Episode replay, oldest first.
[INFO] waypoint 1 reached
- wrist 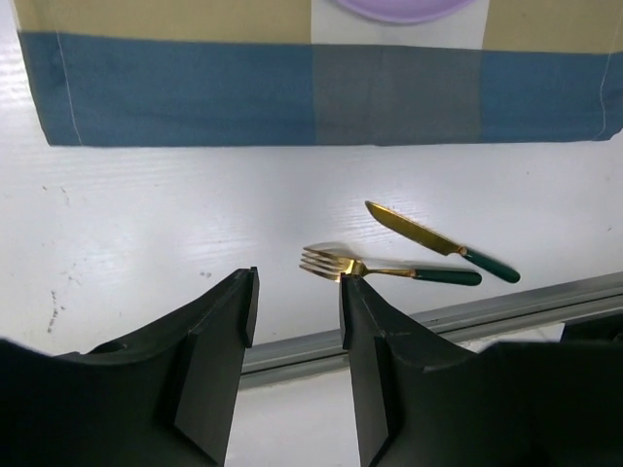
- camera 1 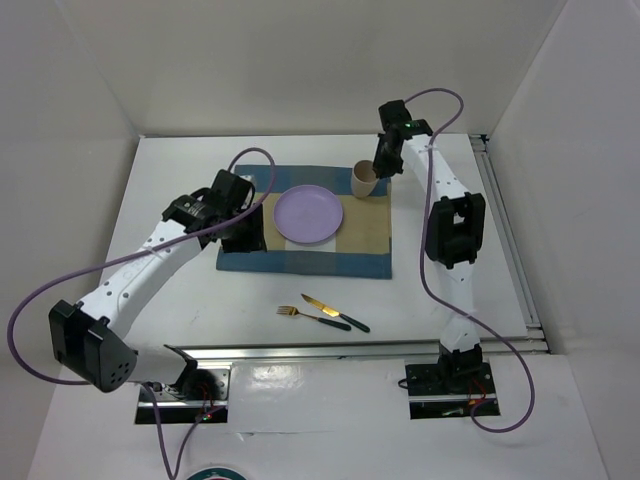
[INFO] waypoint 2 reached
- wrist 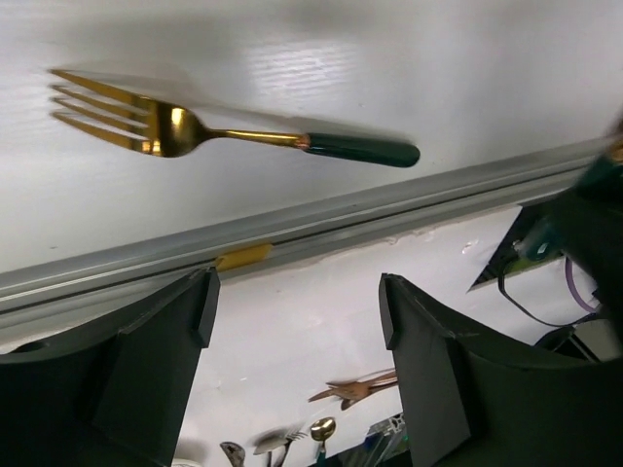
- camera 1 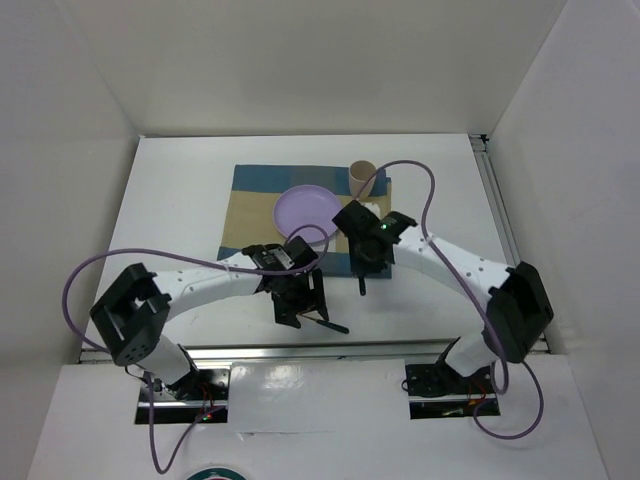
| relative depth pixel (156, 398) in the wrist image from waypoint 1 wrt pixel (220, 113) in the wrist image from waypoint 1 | -8 in |
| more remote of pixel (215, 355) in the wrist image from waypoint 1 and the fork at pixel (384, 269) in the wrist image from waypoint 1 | the fork at pixel (384, 269) in the wrist image from waypoint 1 |
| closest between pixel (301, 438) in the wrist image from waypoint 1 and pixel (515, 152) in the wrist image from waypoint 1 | pixel (515, 152) in the wrist image from waypoint 1 |
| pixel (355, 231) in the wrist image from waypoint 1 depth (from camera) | 13 in |
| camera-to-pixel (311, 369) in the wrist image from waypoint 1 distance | 15 in |
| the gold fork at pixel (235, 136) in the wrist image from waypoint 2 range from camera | 7 in |
